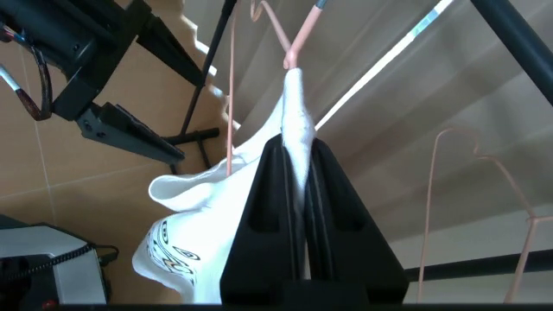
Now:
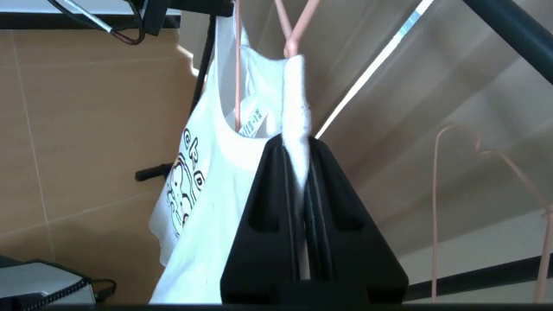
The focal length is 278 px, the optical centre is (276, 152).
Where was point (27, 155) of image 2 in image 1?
[27, 119]
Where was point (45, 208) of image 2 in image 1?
[46, 173]
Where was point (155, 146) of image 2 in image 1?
[157, 118]
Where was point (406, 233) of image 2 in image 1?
[398, 221]
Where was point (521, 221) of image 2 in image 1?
[505, 218]
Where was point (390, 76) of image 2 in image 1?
[399, 71]
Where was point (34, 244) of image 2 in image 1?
[36, 207]
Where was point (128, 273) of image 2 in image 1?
[127, 240]
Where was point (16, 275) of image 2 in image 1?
[24, 236]
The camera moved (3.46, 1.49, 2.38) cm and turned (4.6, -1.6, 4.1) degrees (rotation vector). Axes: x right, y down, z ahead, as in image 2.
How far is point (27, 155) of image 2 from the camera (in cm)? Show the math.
Match in image 1: (27, 119)
Lens distortion: too large to triangulate
Depth ~ 107.3 cm
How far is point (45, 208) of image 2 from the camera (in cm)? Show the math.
Match in image 1: (46, 173)
Lens distortion: too large to triangulate
Depth ~ 100.7 cm
